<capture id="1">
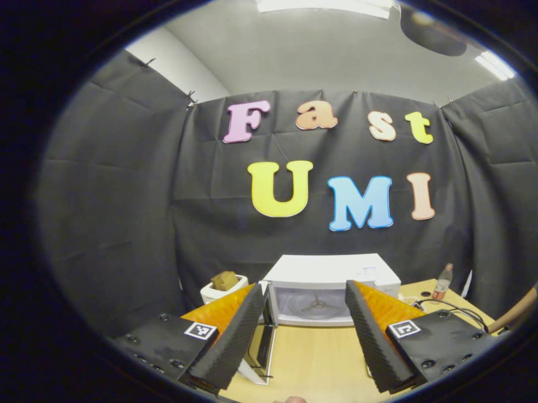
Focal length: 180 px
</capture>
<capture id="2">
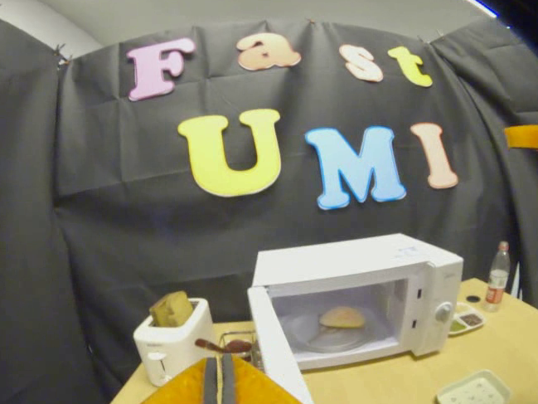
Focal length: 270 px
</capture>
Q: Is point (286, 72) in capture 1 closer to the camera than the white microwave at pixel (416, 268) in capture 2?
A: no
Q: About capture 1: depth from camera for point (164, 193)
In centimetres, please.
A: about 95.5 cm
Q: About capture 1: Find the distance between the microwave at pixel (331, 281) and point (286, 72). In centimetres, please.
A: about 295.8 cm
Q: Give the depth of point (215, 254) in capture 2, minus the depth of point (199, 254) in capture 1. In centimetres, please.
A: -15.3 cm
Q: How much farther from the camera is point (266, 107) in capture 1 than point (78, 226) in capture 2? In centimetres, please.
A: 33.6 cm
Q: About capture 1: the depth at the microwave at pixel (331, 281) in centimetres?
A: about 47.0 cm
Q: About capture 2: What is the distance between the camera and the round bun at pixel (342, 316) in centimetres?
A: about 62.2 cm
